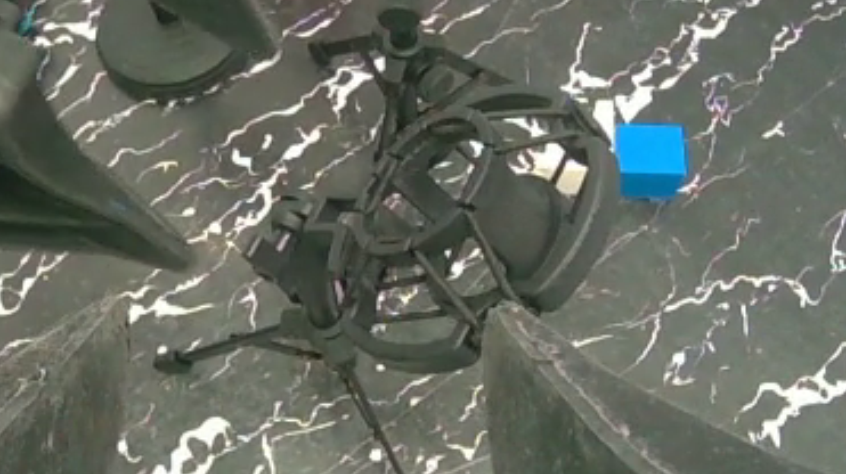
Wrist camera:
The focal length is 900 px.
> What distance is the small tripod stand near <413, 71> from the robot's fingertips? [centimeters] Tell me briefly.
Close to 35.3 cm.
